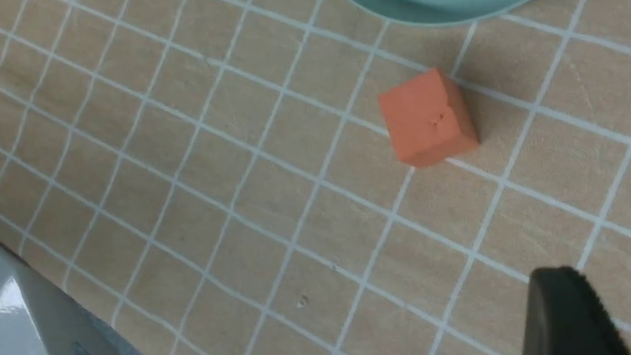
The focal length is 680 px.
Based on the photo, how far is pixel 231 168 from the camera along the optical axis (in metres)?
0.42

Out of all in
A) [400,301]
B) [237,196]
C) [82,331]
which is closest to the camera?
[400,301]

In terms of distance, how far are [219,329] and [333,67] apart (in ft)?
0.55

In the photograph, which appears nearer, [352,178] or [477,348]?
[477,348]

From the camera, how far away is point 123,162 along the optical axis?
0.46m

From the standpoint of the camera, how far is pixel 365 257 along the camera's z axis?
14.51 inches

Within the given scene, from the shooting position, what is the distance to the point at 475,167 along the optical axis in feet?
1.13

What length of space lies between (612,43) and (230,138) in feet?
0.73

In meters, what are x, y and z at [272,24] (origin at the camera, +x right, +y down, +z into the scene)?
(-0.026, -0.093, 0.416)

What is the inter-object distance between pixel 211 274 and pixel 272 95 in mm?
113

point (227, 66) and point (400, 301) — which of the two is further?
point (227, 66)

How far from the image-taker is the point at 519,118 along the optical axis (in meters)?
0.34

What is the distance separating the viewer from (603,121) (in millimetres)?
318

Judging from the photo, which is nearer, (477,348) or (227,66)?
(477,348)

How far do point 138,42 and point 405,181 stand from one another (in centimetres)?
21.7

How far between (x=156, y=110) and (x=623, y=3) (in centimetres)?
28.6

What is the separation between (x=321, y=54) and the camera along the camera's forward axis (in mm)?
397

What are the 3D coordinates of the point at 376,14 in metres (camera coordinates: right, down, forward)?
(0.033, -0.087, 0.363)

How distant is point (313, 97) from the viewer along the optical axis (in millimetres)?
396

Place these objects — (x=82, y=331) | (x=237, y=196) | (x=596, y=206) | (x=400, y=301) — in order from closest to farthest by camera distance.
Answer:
(x=596, y=206)
(x=400, y=301)
(x=237, y=196)
(x=82, y=331)

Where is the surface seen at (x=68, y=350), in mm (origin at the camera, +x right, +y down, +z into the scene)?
(-175, 123, 505)

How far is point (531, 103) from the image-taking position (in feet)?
1.10

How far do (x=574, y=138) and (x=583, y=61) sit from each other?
0.125ft
